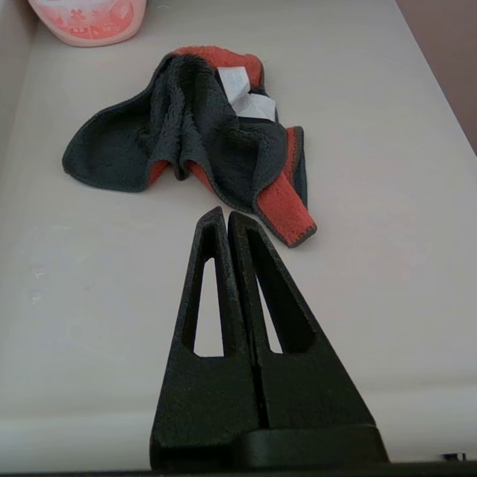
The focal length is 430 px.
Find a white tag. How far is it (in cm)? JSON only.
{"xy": [252, 105], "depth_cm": 33.6}
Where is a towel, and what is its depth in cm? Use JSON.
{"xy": [175, 128], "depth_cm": 30.8}
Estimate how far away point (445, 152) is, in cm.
32.8
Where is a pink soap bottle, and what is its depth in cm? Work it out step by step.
Pixel: (87, 22)
Edges: (44, 23), (140, 23)
Span in pixels = 140 - 44 = 96 px
Real span ≈ 8.6 cm
Distance = focal length * real span / span in pixels = 430 * 8.6 / 96 = 38.5 cm
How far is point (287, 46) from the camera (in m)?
0.395
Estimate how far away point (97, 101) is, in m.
0.363
